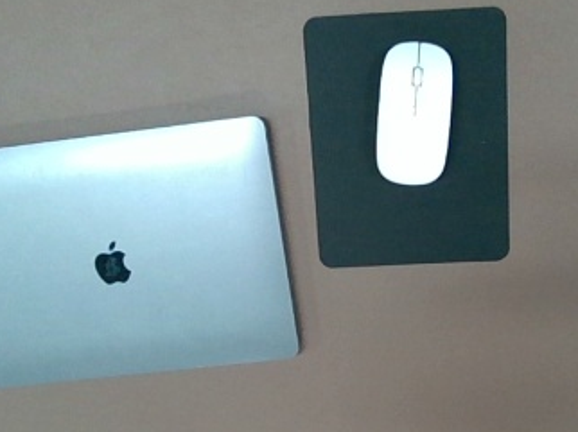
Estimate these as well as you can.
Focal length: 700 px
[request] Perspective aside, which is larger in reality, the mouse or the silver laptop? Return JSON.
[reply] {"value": "silver laptop"}
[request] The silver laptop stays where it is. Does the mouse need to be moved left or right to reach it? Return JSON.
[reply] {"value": "left"}
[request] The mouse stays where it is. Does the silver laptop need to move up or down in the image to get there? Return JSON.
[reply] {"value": "up"}
